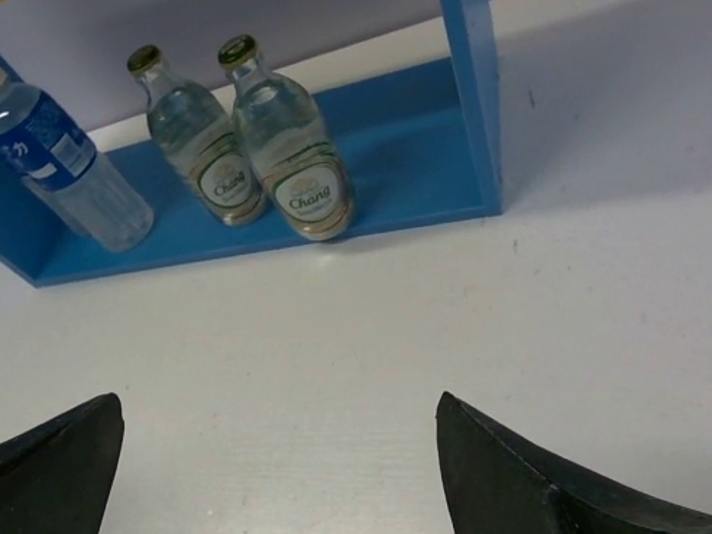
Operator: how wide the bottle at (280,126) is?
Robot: roughly 60 millimeters
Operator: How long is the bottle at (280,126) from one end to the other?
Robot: roughly 166 millimeters
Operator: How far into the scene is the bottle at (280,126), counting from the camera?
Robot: roughly 399 millimeters
